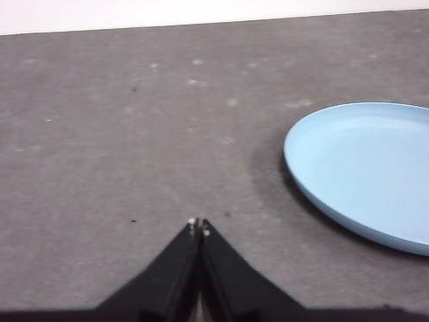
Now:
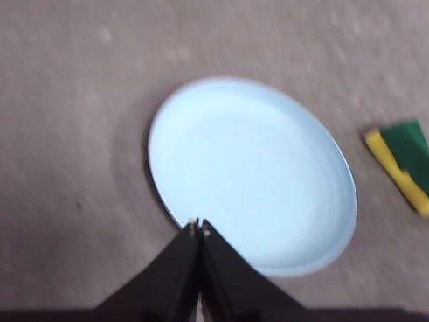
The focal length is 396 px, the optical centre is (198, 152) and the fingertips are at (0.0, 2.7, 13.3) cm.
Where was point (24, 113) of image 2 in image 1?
[172, 155]
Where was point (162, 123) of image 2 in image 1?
[292, 146]
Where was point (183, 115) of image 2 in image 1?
[314, 138]
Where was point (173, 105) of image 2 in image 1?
[299, 129]
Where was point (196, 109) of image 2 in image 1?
[326, 133]
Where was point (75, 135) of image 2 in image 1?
[216, 165]
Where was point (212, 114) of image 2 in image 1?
[345, 136]
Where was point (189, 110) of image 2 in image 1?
[319, 134]
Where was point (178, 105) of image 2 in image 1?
[307, 128]
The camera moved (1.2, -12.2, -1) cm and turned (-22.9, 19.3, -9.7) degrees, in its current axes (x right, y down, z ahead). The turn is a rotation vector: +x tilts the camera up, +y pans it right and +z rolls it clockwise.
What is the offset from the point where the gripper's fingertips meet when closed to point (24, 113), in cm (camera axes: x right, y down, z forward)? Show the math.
Same point in image 1: (172, 155)
Lens distortion: small
Corrected for the turn = (172, 155) rotated by (22.9, -19.3, 9.7) degrees = (34, -38)
Parallax in y = -38 - 113 = -151 px
Pixels from centre = -38 - 152 = -190 px
Depth = (focal length * move down - pixels from centre * move ahead) / parallax = (396 * (-12.2) - (-190) * (-1)) / (-151) = (-4831.2 - 190) / (-151) = -5021.2 / (-151) = 33.3 cm
Right of the camera = (x - centre x) * depth / focal length = (24 - 198) * 33.3 / 396 = -14.6 cm
Down from the camera = (y - centre y) * depth / focal length = (113 - 152) * 33.3 / 396 = -3.3 cm
Offset = (right, down, depth) - fingertips = (-14.6, -3.3, 33.3) - (0.0, 2.7, 13.3) = (-14.6, -6.0, 20.0) cm
Between the fingers? no
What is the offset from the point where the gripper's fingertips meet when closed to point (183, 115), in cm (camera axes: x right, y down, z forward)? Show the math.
Same point in image 1: (314, 138)
Lens distortion: small
Corrected for the turn = (314, 138) rotated by (22.9, -19.3, 9.7) degrees = (195, -18)
Parallax in y = -18 - 115 = -133 px
Pixels from centre = -18 - 152 = -170 px
Depth = (focal length * move down - pixels from centre * move ahead) / parallax = (396 * (-12.2) - (-170) * (-1)) / (-133) = (-4831.2 - 170) / (-133) = -5001.2 / (-133) = 37.6 cm
Right of the camera = (x - centre x) * depth / focal length = (183 - 198) * 37.6 / 396 = -1.4 cm
Down from the camera = (y - centre y) * depth / focal length = (115 - 152) * 37.6 / 396 = -3.5 cm
Offset = (right, down, depth) - fingertips = (-1.4, -3.5, 37.6) - (0.0, 2.7, 13.3) = (-1.4, -6.2, 24.3) cm
Between the fingers? no
